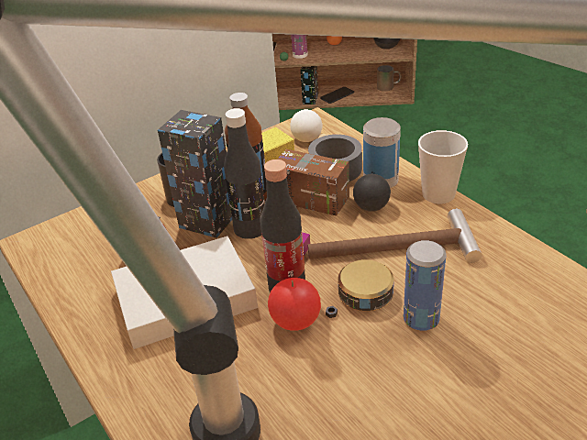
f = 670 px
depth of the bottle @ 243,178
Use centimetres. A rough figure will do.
108
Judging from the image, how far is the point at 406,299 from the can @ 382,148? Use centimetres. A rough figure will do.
34
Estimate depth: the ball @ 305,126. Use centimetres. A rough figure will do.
135
